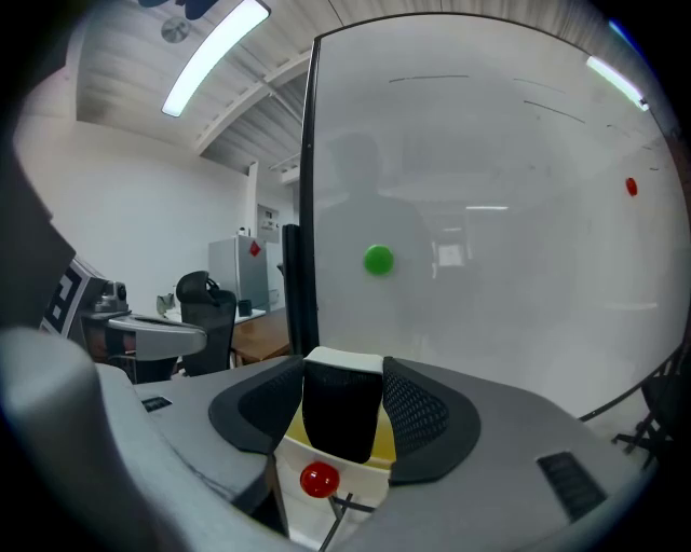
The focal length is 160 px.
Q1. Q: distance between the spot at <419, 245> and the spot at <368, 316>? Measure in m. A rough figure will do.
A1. About 0.10 m

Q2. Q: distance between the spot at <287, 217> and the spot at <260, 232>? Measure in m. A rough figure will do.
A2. About 0.80 m

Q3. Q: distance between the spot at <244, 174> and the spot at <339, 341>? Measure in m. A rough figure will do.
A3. About 3.59 m

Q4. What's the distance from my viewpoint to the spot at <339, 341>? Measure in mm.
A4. About 196 mm

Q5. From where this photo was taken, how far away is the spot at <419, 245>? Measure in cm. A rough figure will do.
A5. About 16 cm

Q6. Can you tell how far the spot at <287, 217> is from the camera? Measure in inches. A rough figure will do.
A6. About 126 in

